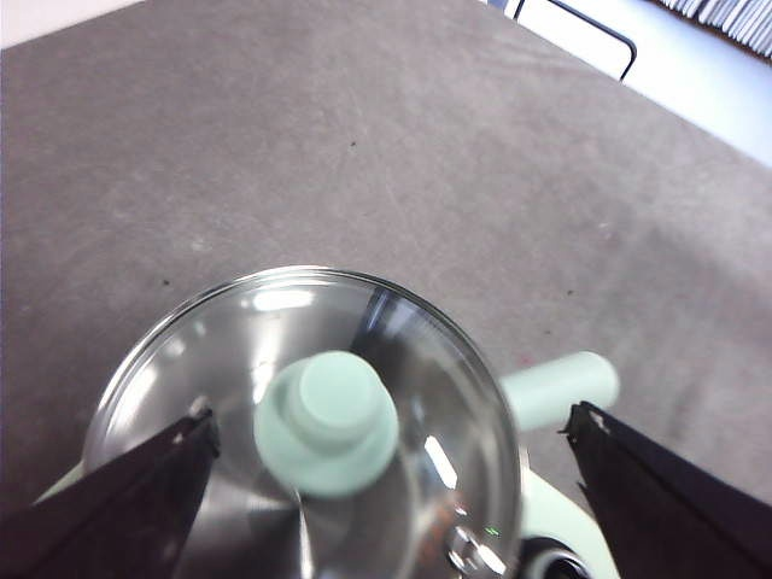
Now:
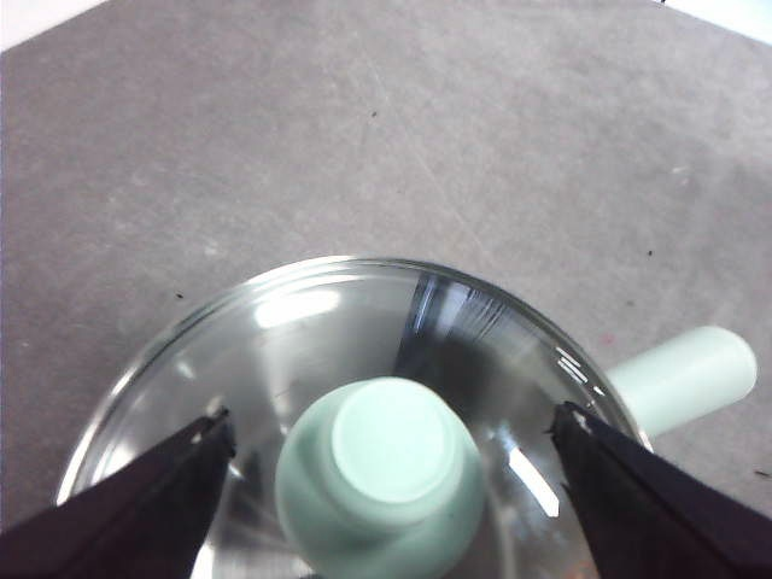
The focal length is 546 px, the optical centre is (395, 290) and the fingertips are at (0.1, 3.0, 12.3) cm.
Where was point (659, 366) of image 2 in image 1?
[544, 377]
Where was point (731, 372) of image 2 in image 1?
[597, 386]
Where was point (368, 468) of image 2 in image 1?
[322, 404]
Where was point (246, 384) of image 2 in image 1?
[230, 356]
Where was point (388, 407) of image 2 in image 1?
[338, 367]
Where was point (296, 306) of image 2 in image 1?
[274, 301]
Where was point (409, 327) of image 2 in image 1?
[363, 327]
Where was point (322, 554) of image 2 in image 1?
[287, 464]
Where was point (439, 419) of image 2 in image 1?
[370, 379]
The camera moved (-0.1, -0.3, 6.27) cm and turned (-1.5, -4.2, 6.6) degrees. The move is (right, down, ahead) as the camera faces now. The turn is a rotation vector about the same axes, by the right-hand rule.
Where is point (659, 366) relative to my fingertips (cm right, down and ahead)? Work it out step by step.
In image 1: (544, 377)
Lens distortion: small
With the camera's turn undone = (544, 377) rotated by (1.5, 4.2, -6.6) degrees = (596, 344)
Parallax in x = 596 - 659 = -63 px
Pixels from centre = 596 - 395 = 201 px
Depth = (focal length * move right - pixels from centre * move ahead) / parallax = (546 * (-0.1) - 201 * 6.27) / (-63) = (-54.6 - 1260.27) / (-63) = -1314.87 / (-63) = 20.9 cm
Right of the camera = (x - centre x) * depth / focal length = (659 - 395) * 20.9 / 546 = 10.1 cm
Down from the camera = (y - centre y) * depth / focal length = (366 - 290) * 20.9 / 546 = 2.9 cm
From the fingertips = (right, down, depth) - fingertips = (10.1, 2.9, 20.9) - (0.1, 3.0, 12.3) = (10.0, -0.1, 8.6) cm
If I closed now, would that point be between the fingertips? no
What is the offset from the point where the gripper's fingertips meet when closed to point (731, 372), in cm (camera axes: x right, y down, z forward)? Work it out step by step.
In image 1: (597, 386)
Lens distortion: small
With the camera's turn undone = (597, 386) rotated by (1.5, 4.2, -6.6) degrees = (652, 347)
Parallax in x = 652 - 731 = -79 px
Pixels from centre = 652 - 395 = 257 px
Depth = (focal length * move right - pixels from centre * move ahead) / parallax = (546 * (-0.1) - 257 * 6.27) / (-79) = (-54.6 - 1611.39) / (-79) = -1665.99 / (-79) = 21.1 cm
Right of the camera = (x - centre x) * depth / focal length = (731 - 395) * 21.1 / 546 = 13.0 cm
Down from the camera = (y - centre y) * depth / focal length = (372 - 290) * 21.1 / 546 = 3.2 cm
From the fingertips = (right, down, depth) - fingertips = (13.0, 3.2, 21.1) - (0.1, 3.0, 12.3) = (12.9, 0.2, 8.8) cm
If I closed now, would that point be between the fingertips? no
